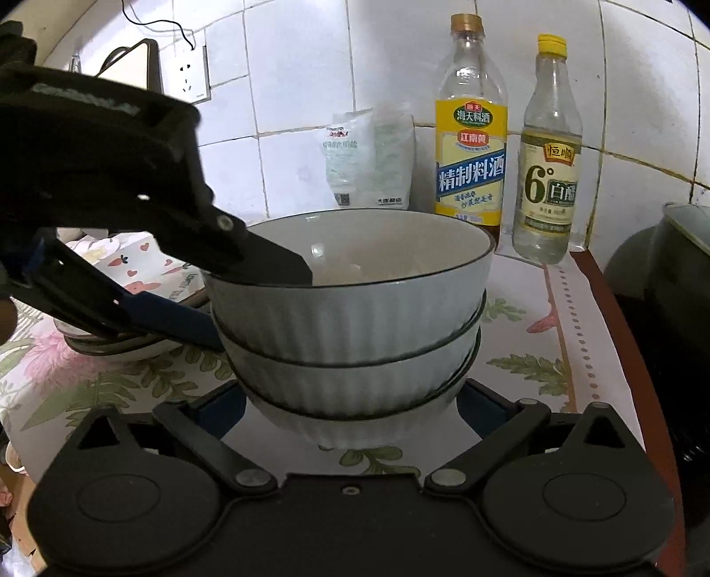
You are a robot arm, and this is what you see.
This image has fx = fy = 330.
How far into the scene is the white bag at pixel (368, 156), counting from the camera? Approximately 0.354 metres.
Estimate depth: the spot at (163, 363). About 0.224 metres from the camera.
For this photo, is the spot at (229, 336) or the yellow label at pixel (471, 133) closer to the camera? The nearer one is the spot at (229, 336).
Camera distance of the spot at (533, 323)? Depth: 0.236 metres.
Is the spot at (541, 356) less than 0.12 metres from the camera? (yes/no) No
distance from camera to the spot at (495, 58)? 0.264 metres or so.
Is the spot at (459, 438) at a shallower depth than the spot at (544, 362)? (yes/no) Yes
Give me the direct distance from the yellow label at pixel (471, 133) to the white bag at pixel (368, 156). Roughly 0.124 metres in a straight line.
